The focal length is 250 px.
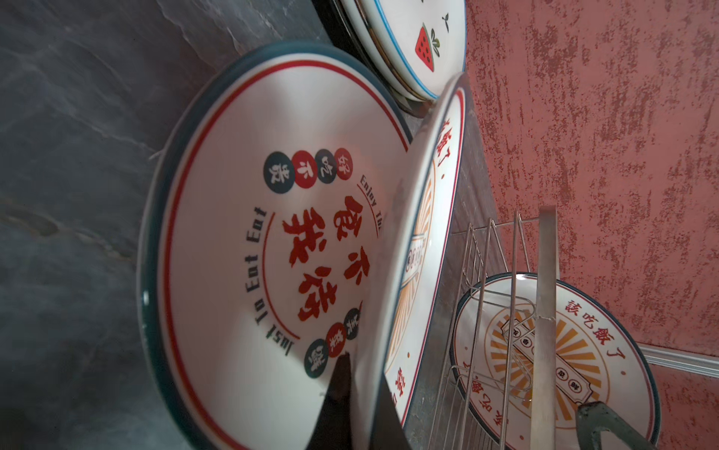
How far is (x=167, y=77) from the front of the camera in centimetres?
10.0

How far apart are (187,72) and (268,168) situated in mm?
50

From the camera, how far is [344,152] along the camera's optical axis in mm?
145

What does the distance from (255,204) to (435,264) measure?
157 mm

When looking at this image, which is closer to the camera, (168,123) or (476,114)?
(168,123)

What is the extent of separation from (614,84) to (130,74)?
0.55 m

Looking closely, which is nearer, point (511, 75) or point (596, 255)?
point (511, 75)

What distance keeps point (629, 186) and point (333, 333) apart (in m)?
0.59

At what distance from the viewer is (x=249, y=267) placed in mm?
102

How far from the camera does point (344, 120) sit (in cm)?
14.0

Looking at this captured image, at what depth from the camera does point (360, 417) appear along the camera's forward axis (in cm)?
6.3

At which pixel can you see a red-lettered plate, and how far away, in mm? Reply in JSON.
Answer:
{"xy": [233, 241], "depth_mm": 96}

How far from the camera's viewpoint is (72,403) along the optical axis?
0.08 meters

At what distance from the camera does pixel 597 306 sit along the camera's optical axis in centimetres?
27.6

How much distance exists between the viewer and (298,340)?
122 millimetres

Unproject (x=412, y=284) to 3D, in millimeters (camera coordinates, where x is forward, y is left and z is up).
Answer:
(197, -43, -44)

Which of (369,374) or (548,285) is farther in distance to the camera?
(548,285)

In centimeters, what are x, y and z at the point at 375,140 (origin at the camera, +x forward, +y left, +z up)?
(16.3, -1.2, 5.0)
